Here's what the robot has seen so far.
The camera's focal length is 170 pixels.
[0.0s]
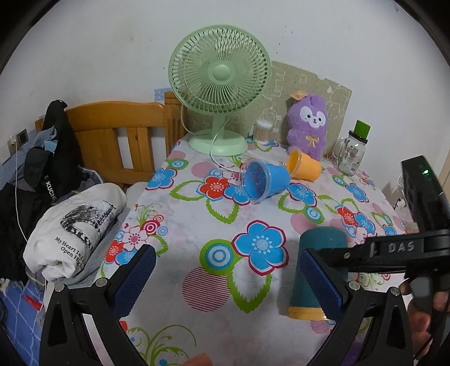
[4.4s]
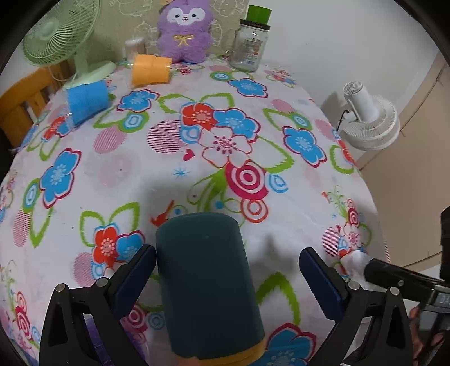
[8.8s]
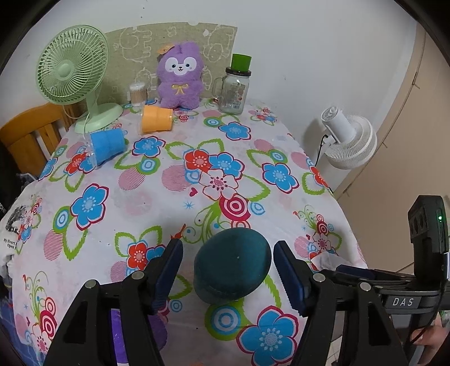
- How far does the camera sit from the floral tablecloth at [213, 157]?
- The distance between the lens and the floral tablecloth at [213, 157] is 34.4 cm.
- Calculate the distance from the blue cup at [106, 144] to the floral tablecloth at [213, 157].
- Taking depth into account, the blue cup at [106, 144] and the floral tablecloth at [213, 157] are 22.3 cm apart.
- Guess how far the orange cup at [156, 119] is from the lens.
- Measured from the camera, the orange cup at [156, 119] is 34.0 cm away.
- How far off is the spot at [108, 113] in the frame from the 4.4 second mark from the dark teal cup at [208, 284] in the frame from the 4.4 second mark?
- The dark teal cup at [208, 284] in the frame from the 4.4 second mark and the spot at [108, 113] in the frame from the 4.4 second mark sit about 29.4 cm from each other.
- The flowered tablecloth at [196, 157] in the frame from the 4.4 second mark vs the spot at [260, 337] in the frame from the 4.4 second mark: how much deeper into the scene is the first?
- From the viewpoint, the flowered tablecloth at [196, 157] in the frame from the 4.4 second mark is farther than the spot at [260, 337] in the frame from the 4.4 second mark by approximately 11.9 cm.
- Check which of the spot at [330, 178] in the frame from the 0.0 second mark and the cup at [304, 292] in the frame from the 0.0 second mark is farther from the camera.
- Comparing how far the spot at [330, 178] in the frame from the 0.0 second mark and the cup at [304, 292] in the frame from the 0.0 second mark are from the camera, the farther is the spot at [330, 178] in the frame from the 0.0 second mark.
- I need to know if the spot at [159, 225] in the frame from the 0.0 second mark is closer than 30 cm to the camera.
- yes
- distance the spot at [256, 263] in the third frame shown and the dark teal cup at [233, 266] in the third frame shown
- The vector from the spot at [256, 263] in the third frame shown to the dark teal cup at [233, 266] in the third frame shown has a length of 1.8 cm.
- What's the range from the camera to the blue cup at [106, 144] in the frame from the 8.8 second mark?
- The camera sees the blue cup at [106, 144] in the frame from the 8.8 second mark at a depth of 26.9 cm.
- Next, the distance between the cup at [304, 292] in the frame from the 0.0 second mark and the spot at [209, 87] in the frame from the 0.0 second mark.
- The cup at [304, 292] in the frame from the 0.0 second mark and the spot at [209, 87] in the frame from the 0.0 second mark sit about 37.1 cm from each other.
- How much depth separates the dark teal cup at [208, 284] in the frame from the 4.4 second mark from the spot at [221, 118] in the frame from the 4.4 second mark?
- The spot at [221, 118] in the frame from the 4.4 second mark sits deeper in the scene than the dark teal cup at [208, 284] in the frame from the 4.4 second mark, by 14.9 cm.
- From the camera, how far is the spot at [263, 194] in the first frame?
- The spot at [263, 194] in the first frame sits 29.8 cm from the camera.
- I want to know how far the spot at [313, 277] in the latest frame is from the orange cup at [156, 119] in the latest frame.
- Straight-line distance, the spot at [313, 277] in the latest frame to the orange cup at [156, 119] in the latest frame: 39.8 cm.
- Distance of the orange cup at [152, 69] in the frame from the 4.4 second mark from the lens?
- Relative to the camera, the orange cup at [152, 69] in the frame from the 4.4 second mark sits at a depth of 22.6 cm.
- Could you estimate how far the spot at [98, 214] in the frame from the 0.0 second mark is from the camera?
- The estimated depth of the spot at [98, 214] in the frame from the 0.0 second mark from the camera is 36.3 cm.
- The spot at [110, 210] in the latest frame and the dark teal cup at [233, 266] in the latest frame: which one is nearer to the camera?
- Of the two, the spot at [110, 210] in the latest frame and the dark teal cup at [233, 266] in the latest frame, the one nearest the camera is the dark teal cup at [233, 266] in the latest frame.
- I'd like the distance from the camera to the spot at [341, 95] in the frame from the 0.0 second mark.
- Seen from the camera, the spot at [341, 95] in the frame from the 0.0 second mark lies at a depth of 43.9 cm.
